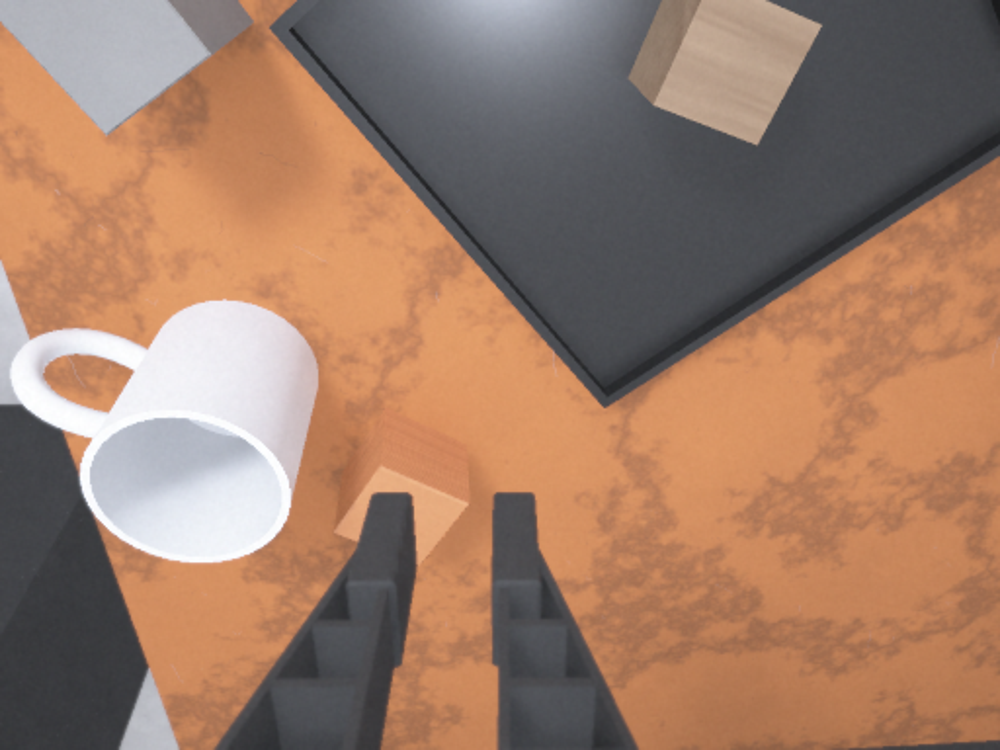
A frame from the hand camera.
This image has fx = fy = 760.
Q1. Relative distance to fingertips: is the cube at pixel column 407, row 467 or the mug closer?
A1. The cube sits closer.

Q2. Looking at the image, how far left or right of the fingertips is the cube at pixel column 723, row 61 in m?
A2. Roughly 0.079 meters to the right.

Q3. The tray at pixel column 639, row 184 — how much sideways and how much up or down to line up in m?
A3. The move is 0.063 meters to the right and 0.032 meters up.

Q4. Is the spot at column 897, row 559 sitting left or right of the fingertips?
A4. Looks like right.

